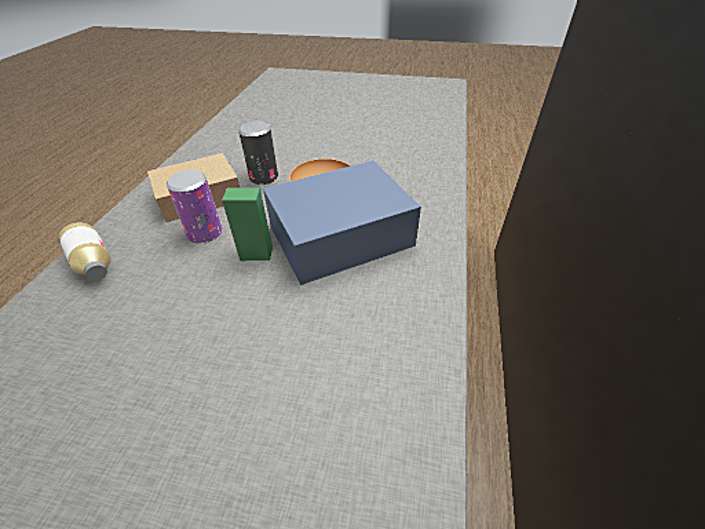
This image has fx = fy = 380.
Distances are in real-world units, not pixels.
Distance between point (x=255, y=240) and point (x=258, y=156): 24.9 centimetres
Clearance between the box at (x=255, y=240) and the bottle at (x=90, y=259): 21.0 centimetres
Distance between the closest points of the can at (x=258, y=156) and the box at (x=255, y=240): 21.0 centimetres
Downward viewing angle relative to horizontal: 44 degrees
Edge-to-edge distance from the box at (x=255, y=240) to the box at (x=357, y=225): 1.4 centimetres
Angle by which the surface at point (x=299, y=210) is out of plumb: 90 degrees
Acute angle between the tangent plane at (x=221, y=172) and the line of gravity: 89 degrees
